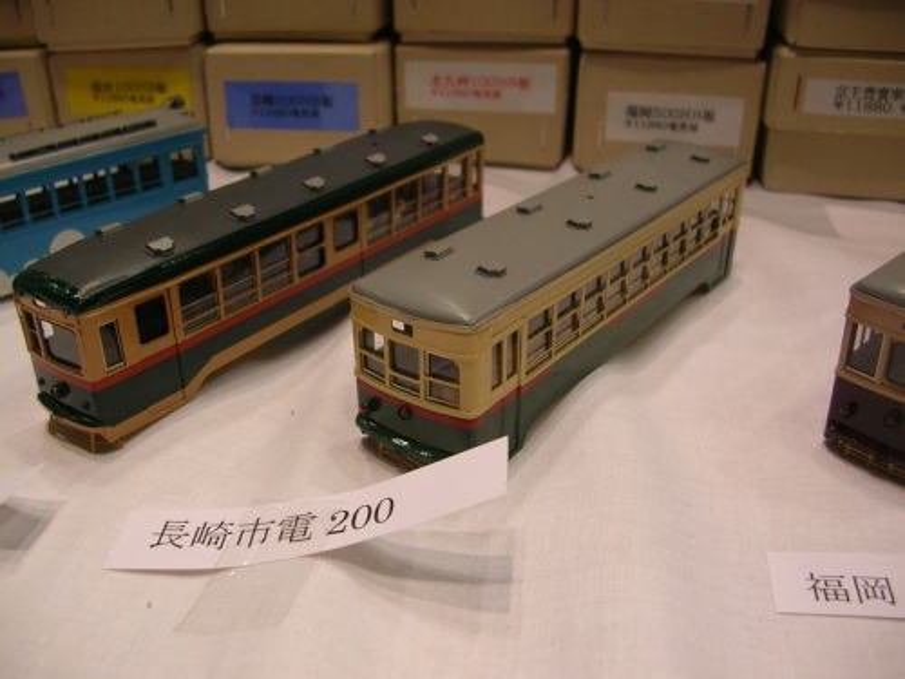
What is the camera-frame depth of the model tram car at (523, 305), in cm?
21.5
